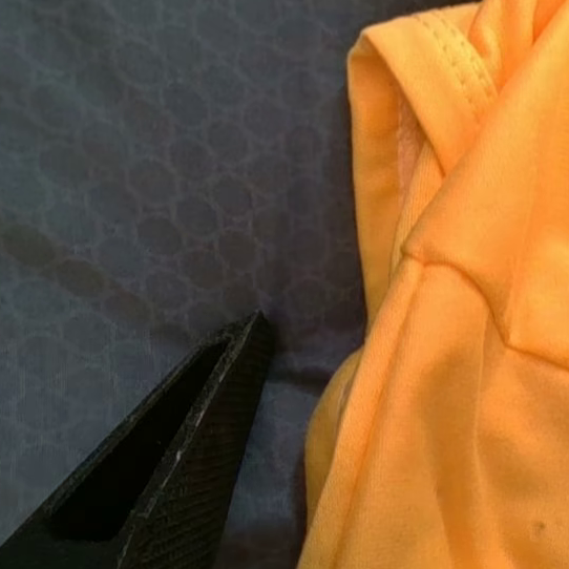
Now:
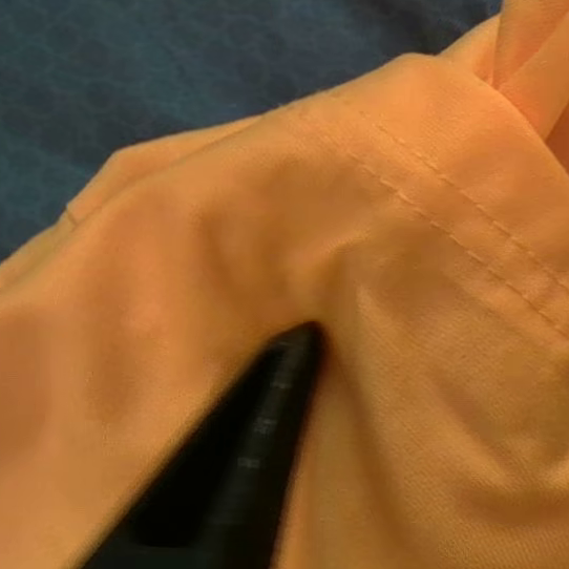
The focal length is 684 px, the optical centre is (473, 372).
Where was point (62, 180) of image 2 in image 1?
out of view
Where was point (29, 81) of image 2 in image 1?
out of view
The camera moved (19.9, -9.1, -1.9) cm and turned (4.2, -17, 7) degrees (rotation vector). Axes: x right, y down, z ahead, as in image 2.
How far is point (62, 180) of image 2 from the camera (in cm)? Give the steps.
Match in image 1: out of view, so can't triangulate
Estimated depth ≈ 14.7 cm
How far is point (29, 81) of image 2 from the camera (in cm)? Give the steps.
Match in image 1: out of view, so can't triangulate
Estimated depth ≈ 14.8 cm
